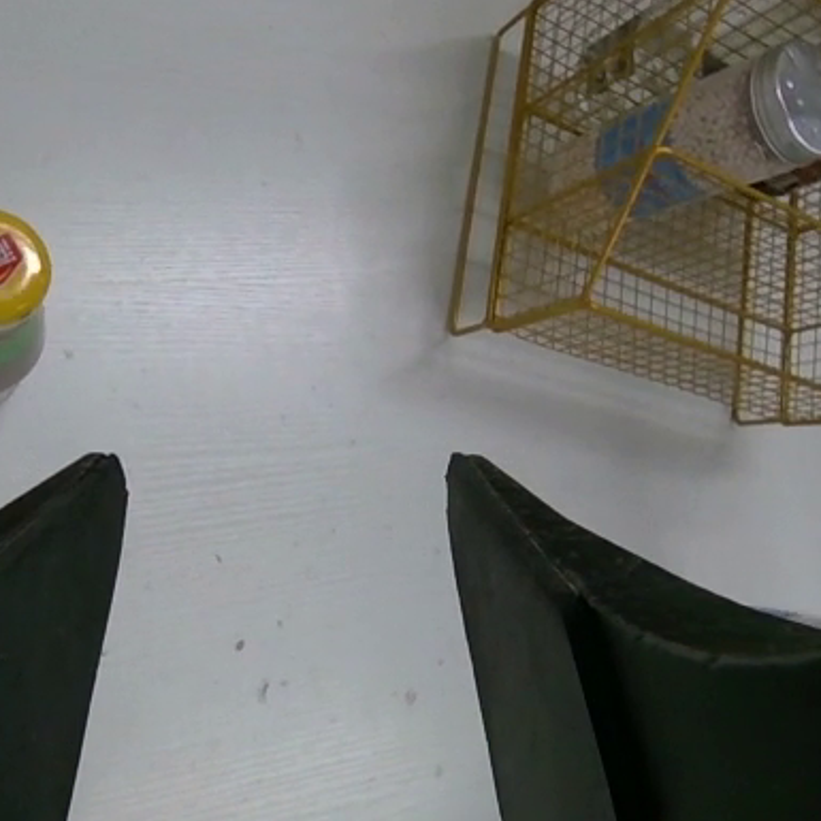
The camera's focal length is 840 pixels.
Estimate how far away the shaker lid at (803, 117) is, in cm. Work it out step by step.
Physical size ≈ 5.5 cm
Edge pixels: (778, 48), (818, 158)
Apparent size = √((818 - 778)² + (158 - 48)²) = 117 px
Distance = focal length × physical size / apparent size = 840 × 5.5 / 117 = 39.5 cm
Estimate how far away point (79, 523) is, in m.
0.12
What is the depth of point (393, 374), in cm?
49.3
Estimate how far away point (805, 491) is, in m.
0.63
